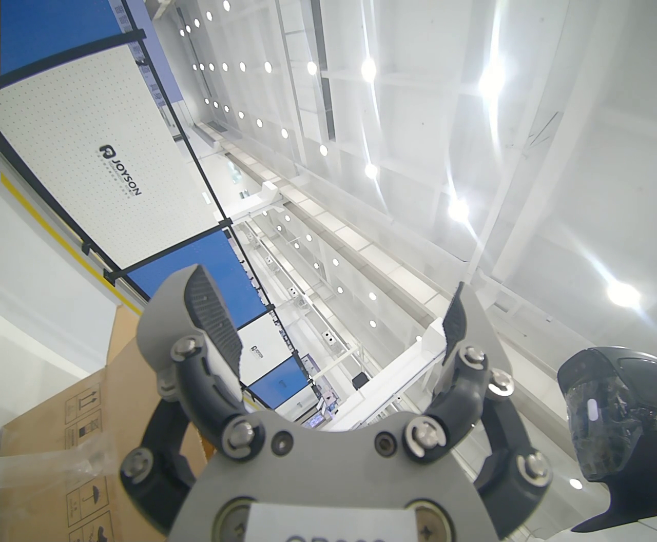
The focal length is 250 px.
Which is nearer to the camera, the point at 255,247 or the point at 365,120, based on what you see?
the point at 365,120

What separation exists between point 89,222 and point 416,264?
6279mm

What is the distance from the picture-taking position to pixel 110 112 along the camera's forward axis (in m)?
1.564

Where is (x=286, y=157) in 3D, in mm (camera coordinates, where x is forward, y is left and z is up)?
(8654, 1733, 4043)

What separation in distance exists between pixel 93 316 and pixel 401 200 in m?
5.818

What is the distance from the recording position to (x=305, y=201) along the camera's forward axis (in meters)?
8.718

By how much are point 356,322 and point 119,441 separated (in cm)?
895.3

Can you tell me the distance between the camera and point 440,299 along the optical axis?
6.026 m

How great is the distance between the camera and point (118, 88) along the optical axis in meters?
1.517

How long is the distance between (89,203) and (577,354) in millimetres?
2815

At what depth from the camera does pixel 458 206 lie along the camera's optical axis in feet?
16.059

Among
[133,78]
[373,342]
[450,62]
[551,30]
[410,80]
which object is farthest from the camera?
[373,342]

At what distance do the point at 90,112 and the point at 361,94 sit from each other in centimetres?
511.3

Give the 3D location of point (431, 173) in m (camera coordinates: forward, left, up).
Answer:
(4.975, -1.959, 2.004)

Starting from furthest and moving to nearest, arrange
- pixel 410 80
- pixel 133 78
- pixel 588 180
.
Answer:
pixel 410 80
pixel 588 180
pixel 133 78

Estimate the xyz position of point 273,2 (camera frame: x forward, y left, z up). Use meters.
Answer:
(5.236, 1.457, 6.221)

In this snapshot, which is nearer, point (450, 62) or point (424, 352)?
point (450, 62)

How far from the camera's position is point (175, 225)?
221.9cm

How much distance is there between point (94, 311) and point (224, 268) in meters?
1.230

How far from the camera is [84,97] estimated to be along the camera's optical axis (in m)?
1.447

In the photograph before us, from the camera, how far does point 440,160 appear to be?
468.5 centimetres

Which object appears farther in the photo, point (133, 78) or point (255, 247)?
point (255, 247)

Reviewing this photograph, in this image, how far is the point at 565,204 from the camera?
3379 millimetres
